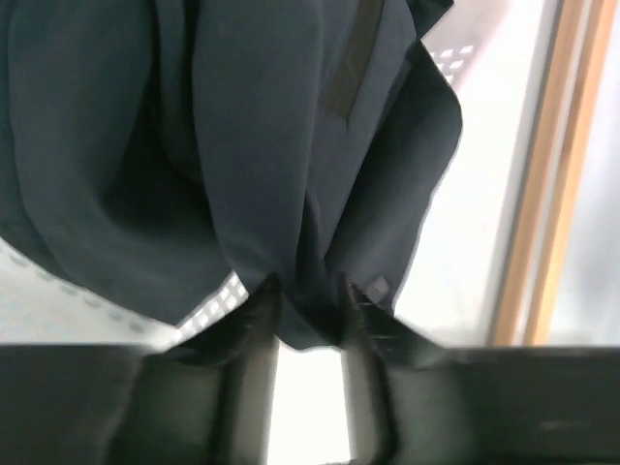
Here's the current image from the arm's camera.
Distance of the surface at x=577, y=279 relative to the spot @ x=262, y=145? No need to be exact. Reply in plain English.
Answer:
0.38 m or so.
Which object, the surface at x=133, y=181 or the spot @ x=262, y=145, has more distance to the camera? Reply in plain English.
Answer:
That's the surface at x=133, y=181.
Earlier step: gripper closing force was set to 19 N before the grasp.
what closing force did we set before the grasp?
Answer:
The closing force was set to 19 N.
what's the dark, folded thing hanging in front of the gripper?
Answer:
dark cloth or garment
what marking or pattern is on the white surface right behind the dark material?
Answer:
rows of small holes or dots
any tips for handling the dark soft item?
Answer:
pinch a fold firmly, lift slowly
